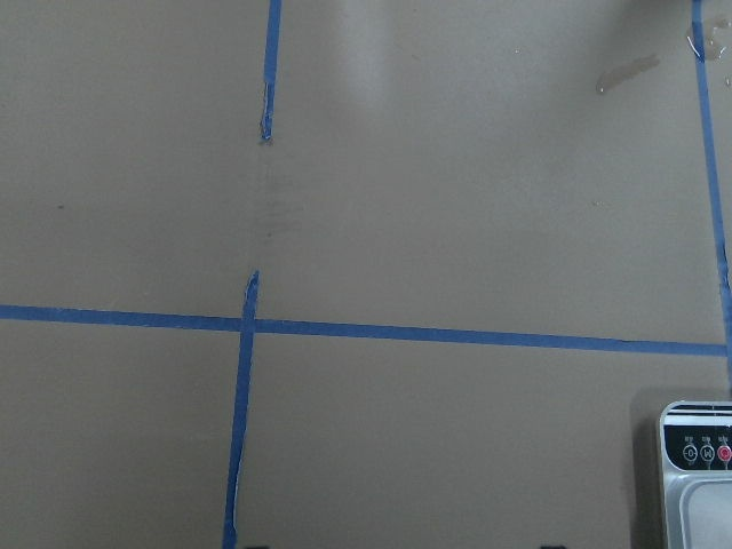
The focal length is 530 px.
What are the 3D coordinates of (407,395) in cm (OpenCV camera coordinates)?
(3.1, 8.9, 40.2)

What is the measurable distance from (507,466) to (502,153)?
0.830 ft

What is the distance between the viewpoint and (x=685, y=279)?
0.453m

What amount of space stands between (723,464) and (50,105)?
0.584m

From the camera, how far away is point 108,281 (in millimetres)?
389

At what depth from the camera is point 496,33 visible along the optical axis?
475 mm

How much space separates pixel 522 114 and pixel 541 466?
291 millimetres

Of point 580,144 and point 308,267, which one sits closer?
point 308,267

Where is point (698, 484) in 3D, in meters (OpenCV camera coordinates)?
(0.241, 0.150, 0.384)

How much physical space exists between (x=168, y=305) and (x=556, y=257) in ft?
1.013

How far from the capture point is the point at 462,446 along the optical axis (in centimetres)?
40.1

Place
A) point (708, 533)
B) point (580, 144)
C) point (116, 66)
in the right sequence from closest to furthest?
point (708, 533) → point (116, 66) → point (580, 144)

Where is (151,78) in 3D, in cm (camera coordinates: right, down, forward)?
(-17.1, -15.9, 42.3)

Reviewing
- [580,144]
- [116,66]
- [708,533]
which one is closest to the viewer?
[708,533]

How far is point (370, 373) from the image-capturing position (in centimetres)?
40.2

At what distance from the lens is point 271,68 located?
0.439m

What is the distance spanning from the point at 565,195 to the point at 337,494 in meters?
0.304

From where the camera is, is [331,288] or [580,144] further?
[580,144]

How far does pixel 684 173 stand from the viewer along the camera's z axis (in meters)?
0.473

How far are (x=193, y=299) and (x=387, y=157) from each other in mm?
190

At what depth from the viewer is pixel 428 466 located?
1.294 ft

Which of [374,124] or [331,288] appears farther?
[374,124]

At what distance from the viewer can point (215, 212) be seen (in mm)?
409
